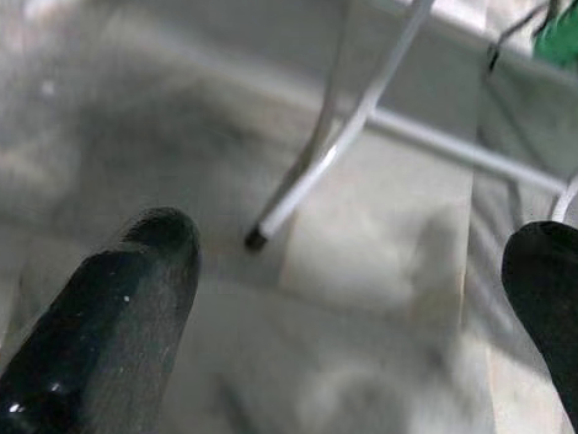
Operator: The point at column 551, row 225 or the point at column 273, row 395: which one is nearer the camera?
Robot: The point at column 551, row 225.
Operator: Could you estimate how far the point at column 560, row 27 is from the camera? Round it.
Robot: ~97 cm.
Operator: Give an estimate of the distance between the point at column 560, row 27 and the point at column 17, row 47. Round it.
Robot: ~99 cm.
Operator: How far away does the point at column 343, row 177 sit from the point where this was shot? Round it.
Robot: ~82 cm.
Operator: The point at column 162, row 15 — depth? Round it.
Robot: ~85 cm.
Operator: I want to know how far the point at column 17, row 47 is from the camera. Round it.
Robot: ~77 cm.
